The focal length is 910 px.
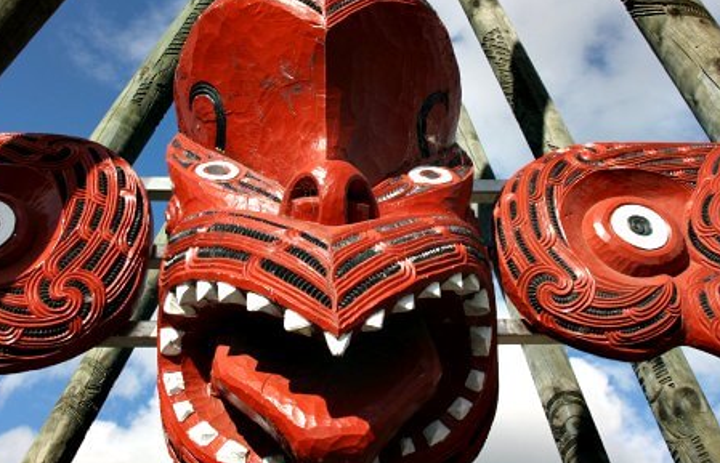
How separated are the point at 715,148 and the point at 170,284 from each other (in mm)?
2153

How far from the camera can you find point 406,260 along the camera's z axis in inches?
98.8

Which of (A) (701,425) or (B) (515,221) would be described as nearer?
(B) (515,221)

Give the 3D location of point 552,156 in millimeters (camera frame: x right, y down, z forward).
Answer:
(742, -291, 3504)

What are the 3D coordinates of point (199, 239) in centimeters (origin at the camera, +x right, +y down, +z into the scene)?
(-47, 2, 268)

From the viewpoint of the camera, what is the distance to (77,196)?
3196 millimetres

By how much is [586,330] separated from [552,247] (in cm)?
33

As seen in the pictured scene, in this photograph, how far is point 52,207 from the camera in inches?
125

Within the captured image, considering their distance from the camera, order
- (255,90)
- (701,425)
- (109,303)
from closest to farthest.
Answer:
(109,303) < (255,90) < (701,425)

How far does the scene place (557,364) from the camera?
563 centimetres

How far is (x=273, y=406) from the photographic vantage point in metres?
2.48

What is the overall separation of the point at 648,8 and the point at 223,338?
255cm

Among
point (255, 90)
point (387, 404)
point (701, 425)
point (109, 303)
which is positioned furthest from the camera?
point (701, 425)

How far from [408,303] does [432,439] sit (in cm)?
50

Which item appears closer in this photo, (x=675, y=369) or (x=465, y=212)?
(x=465, y=212)

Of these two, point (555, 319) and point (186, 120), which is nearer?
point (555, 319)

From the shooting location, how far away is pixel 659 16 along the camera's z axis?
13.2 ft

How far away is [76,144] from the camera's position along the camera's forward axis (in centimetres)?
339

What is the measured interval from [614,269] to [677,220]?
1.31 feet

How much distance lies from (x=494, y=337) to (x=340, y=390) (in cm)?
65

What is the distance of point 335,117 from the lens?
3.49 m

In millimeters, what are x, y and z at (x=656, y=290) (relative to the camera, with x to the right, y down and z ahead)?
(982, 196, 3024)

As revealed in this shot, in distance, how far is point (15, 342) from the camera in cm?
282
